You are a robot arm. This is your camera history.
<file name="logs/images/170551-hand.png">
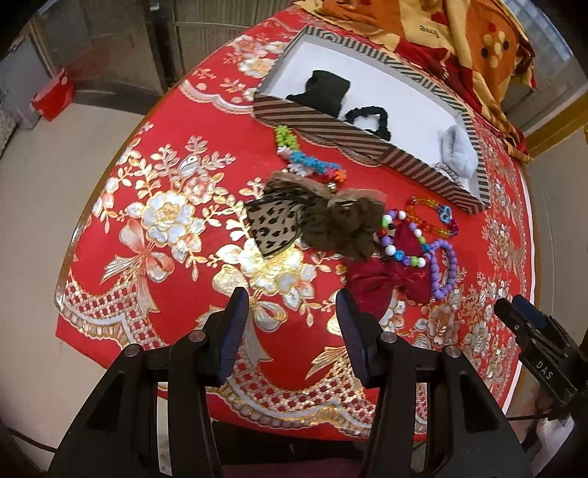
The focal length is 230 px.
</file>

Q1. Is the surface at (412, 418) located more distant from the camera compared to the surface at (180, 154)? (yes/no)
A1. no

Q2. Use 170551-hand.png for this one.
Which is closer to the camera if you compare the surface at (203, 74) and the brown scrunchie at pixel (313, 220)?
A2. the brown scrunchie at pixel (313, 220)

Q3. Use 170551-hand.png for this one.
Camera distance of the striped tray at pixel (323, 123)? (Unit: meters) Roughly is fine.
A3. 0.20m

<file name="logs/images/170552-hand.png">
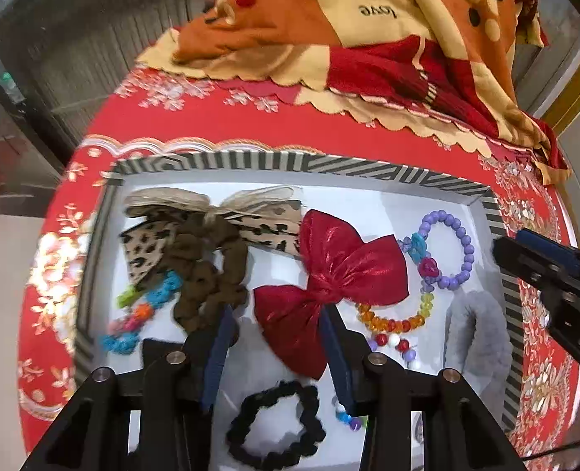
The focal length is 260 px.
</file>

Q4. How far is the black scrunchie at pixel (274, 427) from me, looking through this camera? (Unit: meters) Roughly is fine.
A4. 0.13m

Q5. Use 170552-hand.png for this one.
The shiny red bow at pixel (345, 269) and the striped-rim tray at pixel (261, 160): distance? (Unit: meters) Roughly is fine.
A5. 0.09m

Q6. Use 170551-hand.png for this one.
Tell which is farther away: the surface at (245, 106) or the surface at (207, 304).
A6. the surface at (245, 106)

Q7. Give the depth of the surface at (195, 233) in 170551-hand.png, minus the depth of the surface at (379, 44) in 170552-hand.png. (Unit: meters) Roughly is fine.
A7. -0.08m

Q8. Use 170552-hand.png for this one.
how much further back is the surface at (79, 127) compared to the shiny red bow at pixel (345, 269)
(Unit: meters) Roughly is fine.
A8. 0.49m

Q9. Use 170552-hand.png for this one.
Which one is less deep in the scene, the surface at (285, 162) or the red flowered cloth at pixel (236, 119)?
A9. the surface at (285, 162)

